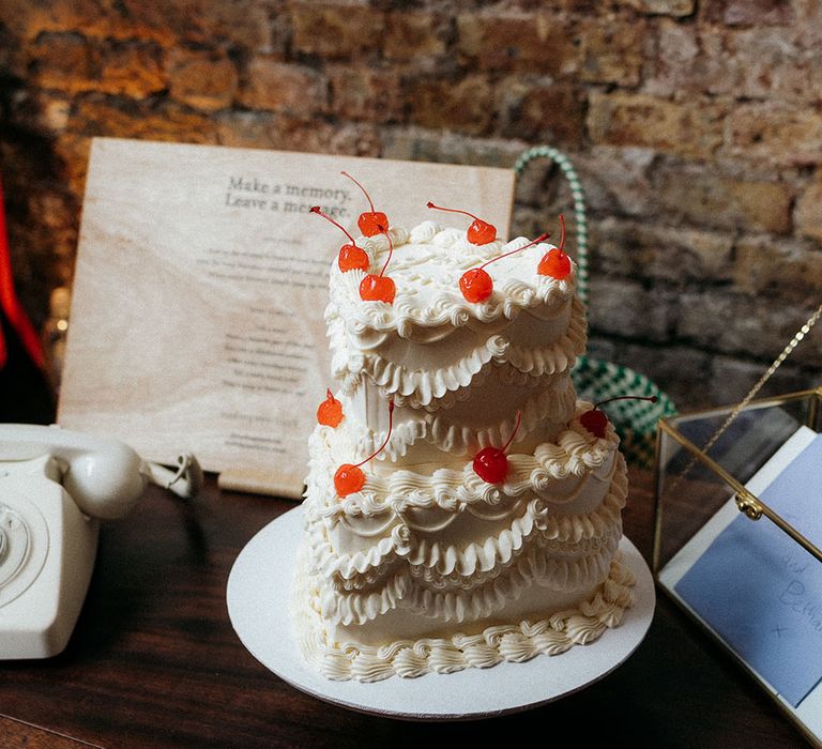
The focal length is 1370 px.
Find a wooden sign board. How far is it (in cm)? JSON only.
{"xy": [225, 292], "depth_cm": 127.9}
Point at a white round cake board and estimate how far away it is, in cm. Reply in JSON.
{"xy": [426, 690], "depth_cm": 89.8}
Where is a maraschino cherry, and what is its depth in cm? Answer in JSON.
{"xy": [355, 473], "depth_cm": 90.1}
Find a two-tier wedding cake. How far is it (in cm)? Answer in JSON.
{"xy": [457, 463], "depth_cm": 91.8}
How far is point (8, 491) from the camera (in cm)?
108.1
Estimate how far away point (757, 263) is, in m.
1.437
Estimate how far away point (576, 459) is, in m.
0.924
